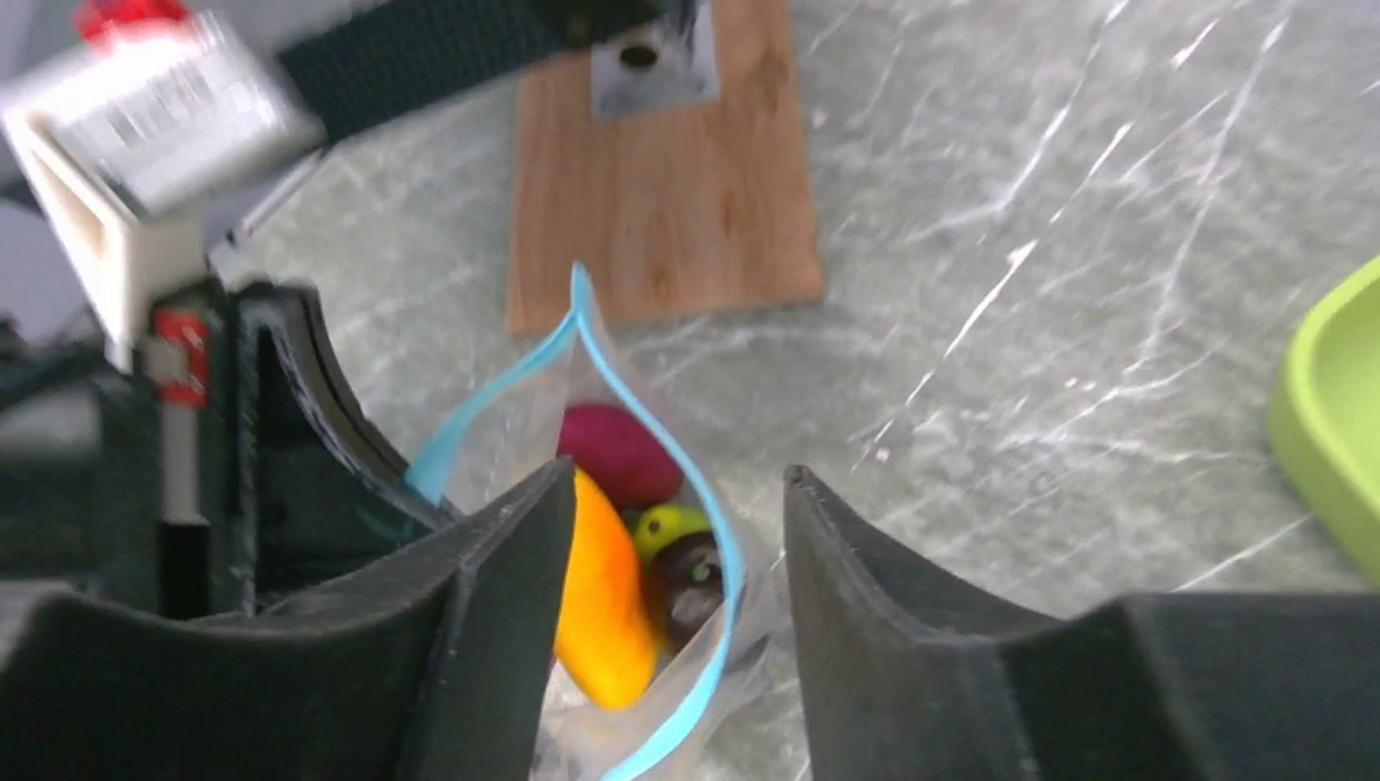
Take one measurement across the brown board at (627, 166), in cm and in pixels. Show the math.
True size ~ 22.0 cm
Edge pixels: (515, 181), (804, 145)
Apparent size = sqrt((804 - 515)**2 + (181 - 145)**2) = 291 px
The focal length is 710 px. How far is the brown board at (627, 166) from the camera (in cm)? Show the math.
Distance from the camera = focal length * true size / apparent size = 710 * 22.0 / 291 = 53.7 cm
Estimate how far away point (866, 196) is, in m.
0.494
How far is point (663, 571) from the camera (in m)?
0.323
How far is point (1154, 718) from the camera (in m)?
0.031
